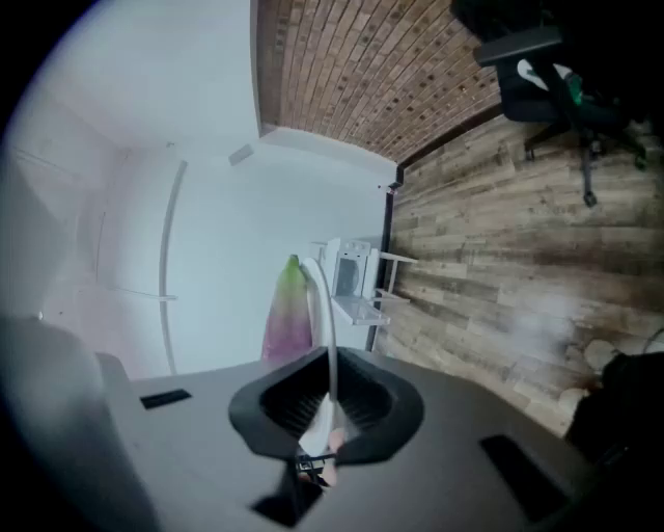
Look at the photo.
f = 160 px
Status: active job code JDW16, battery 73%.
How much distance separates the camera from pixel (229,152) in feet? 3.2ft.
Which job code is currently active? JDW16
Give the depth of the spot at (347,272) relative to the camera. (Unit: feet) 4.2ft.
distance from camera to pixel (344,220) in feet? 4.7ft.
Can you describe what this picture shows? A fisheye view shows a dark gripper over a grey surface, with a purple and green object, a small white appliance-like item, a brick wall, a wood-look floor and an office chair around it.
How far back from the lens is pixel (302,177) in feet? 4.2ft.
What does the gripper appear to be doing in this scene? It seems to be handling a thin, pale, curved object above a grey surface.
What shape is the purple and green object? It is elongated and tapers towards its green end.
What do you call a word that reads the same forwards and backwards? A palindrome
